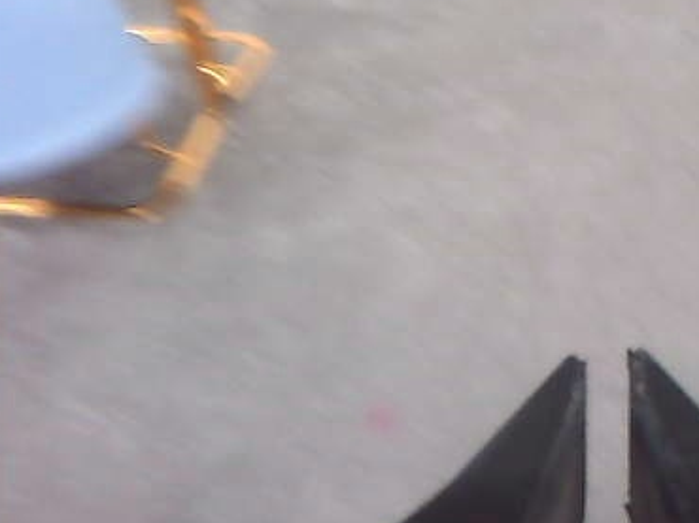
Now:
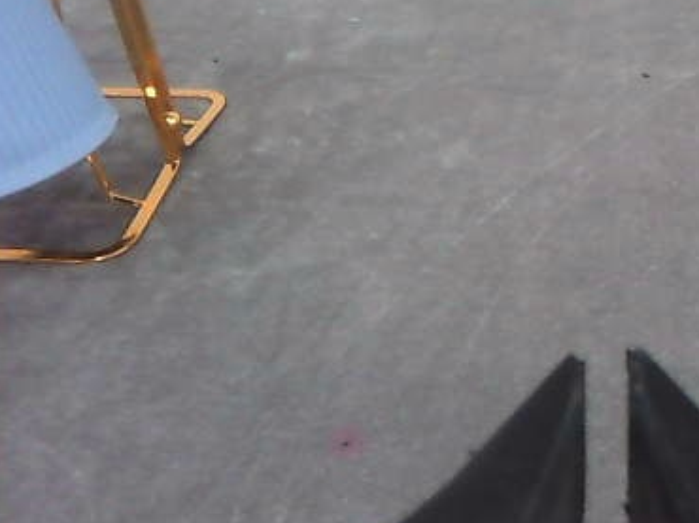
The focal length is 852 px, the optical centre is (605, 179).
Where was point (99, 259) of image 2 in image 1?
[139, 215]
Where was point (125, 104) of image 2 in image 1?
[160, 48]
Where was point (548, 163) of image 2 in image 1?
[586, 129]
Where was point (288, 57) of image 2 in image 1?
[329, 0]
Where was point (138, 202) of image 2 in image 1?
[177, 155]
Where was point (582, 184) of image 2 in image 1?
[620, 154]
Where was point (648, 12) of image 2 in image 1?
out of view
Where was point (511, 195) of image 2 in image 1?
[547, 163]
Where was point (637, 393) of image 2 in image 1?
on the gripper
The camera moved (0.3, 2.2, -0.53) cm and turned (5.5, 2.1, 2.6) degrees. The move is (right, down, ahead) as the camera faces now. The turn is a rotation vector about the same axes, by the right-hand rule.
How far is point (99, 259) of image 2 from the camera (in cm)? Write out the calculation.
Same point in image 1: (139, 215)
Lens distortion: small
With the camera's turn undone = (139, 215) rotated by (-5.5, -2.1, -2.6) degrees = (97, 322)
Disparity in y = 322 - 259 = 63 px
Pixels from centre = 322 - 179 = 143 px
Depth = (focal length * move down - pixels from centre * move ahead) / disparity = (852 * 2.2 - 143 * (-0.53)) / 63 = (1874.4 - (-75.79)) / 63 = 1950.19 / 63 = 31.0 cm
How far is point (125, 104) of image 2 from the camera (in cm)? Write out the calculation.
Same point in image 1: (160, 48)
Lens distortion: small
With the camera's turn undone = (160, 48) rotated by (-5.5, -2.1, -2.6) degrees = (120, 150)
Disparity in y = 150 - 104 = 46 px
Pixels from centre = 150 - 179 = -29 px
Depth = (focal length * move down - pixels from centre * move ahead) / disparity = (852 * 2.2 - (-29) * (-0.53)) / 46 = (1874.4 - 15.37) / 46 = 1859.03 / 46 = 40.4 cm
